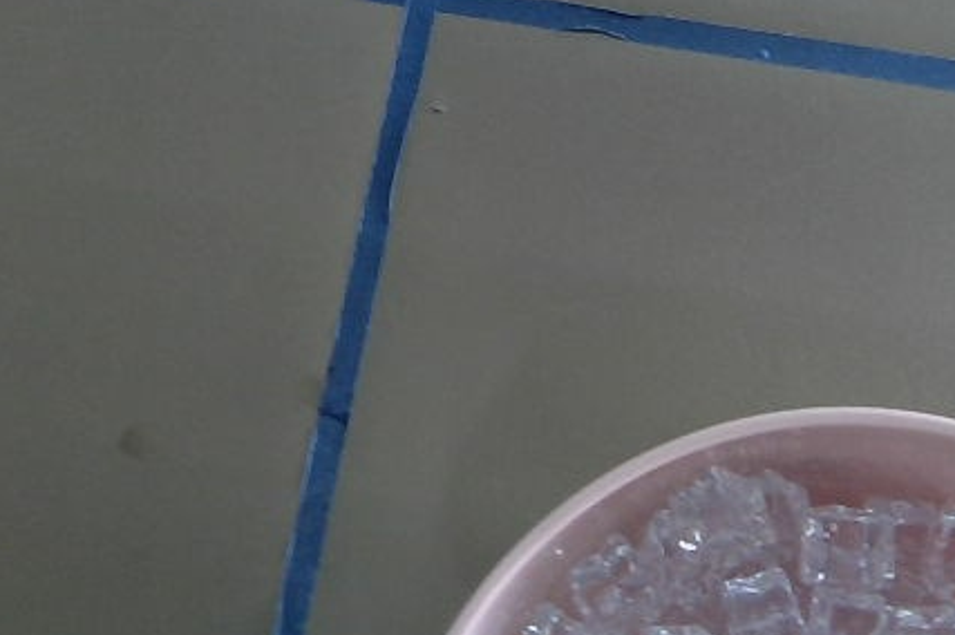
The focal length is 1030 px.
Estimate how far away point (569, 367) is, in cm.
32.5
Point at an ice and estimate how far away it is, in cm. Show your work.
Location: (846, 544)
Edge pixels: (801, 548), (891, 548)
Size in pixels = 891 − 801 = 90 px
True size ≈ 2.3 cm
Distance = focal length × true size ÷ size in pixels = 1030 × 2.3 ÷ 90 = 26.3 cm
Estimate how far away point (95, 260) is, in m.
0.337
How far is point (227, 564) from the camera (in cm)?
32.1
